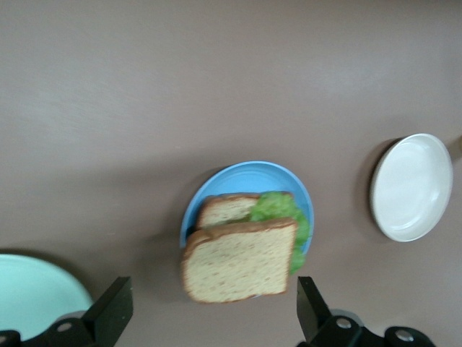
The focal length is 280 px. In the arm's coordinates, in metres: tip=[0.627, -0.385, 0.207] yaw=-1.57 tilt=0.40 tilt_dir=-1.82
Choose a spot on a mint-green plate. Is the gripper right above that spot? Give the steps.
Mint-green plate: at (39, 293)
Spot straight below the gripper: (162, 197)
Offset right in the image ~ -0.145 m
Offset up in the image ~ -0.093 m
Image right, in the arm's axes = (cos(yaw), sin(yaw)) = (cos(-1.57), sin(-1.57)) = (0.001, -1.000)
Image up, in the arm's axes = (-sin(yaw), cos(yaw)) = (1.000, 0.001)
Move = offset right * image right + offset up * image up = -0.145 * (0.001, -1.000) + (-0.093) * (1.000, 0.001) = (-0.093, 0.145) m
Goal = tip + move = (0.627, -0.385) + (-0.093, 0.145) = (0.534, -0.240) m
Distance to move = sqrt((-0.093)**2 + 0.145**2) = 0.172 m
Lined up (within 0.02 m)? 0.172 >= 0.02, so no
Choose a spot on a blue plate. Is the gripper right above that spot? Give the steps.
Blue plate: at (247, 176)
Spot straight below the gripper: (162, 197)
Offset right in the image ~ 0.118 m
Offset up in the image ~ 0.018 m
Image right, in the arm's axes = (cos(yaw), sin(yaw)) = (cos(-1.57), sin(-1.57)) = (0.001, -1.000)
Image up, in the arm's axes = (-sin(yaw), cos(yaw)) = (1.000, 0.001)
Move = offset right * image right + offset up * image up = 0.118 * (0.001, -1.000) + 0.018 * (1.000, 0.001) = (0.018, -0.118) m
Goal = tip + move = (0.627, -0.385) + (0.018, -0.118) = (0.645, -0.503) m
Distance to move = sqrt(0.018**2 + (-0.118)**2) = 0.119 m
Lined up (within 0.02 m)? 0.119 >= 0.02, so no
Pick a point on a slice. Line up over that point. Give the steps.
Slice: at (236, 262)
Spot straight below the gripper: (162, 197)
Offset right in the image ~ 0.078 m
Offset up in the image ~ -0.079 m
Image right, in the arm's axes = (cos(yaw), sin(yaw)) = (cos(-1.57), sin(-1.57)) = (0.001, -1.000)
Image up, in the arm's axes = (-sin(yaw), cos(yaw)) = (1.000, 0.001)
Move = offset right * image right + offset up * image up = 0.078 * (0.001, -1.000) + (-0.079) * (1.000, 0.001) = (-0.079, -0.078) m
Goal = tip + move = (0.627, -0.385) + (-0.079, -0.078) = (0.548, -0.463) m
Distance to move = sqrt((-0.079)**2 + (-0.078)**2) = 0.111 m
Already lined up (within 0.02 m)? 0.111 >= 0.02, so no
